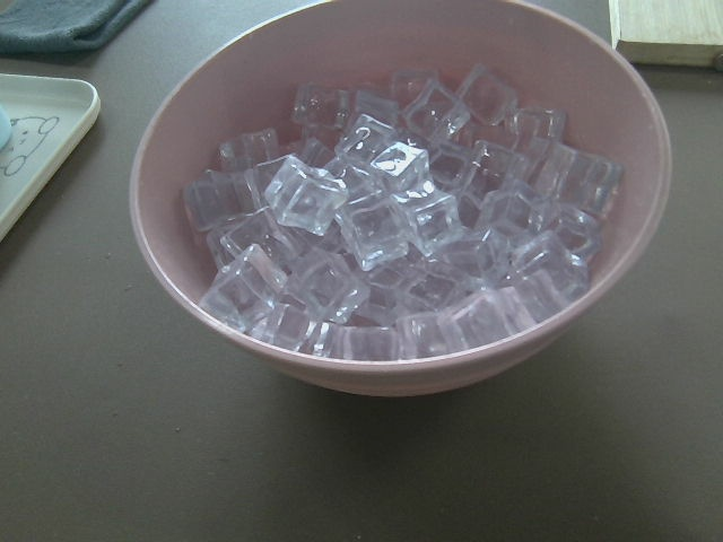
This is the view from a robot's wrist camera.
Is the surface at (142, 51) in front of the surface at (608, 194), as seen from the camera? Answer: No
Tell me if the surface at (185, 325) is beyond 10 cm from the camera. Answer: Yes
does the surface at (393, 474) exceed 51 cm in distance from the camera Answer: No
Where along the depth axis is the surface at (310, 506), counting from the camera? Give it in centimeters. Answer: 22.2 cm
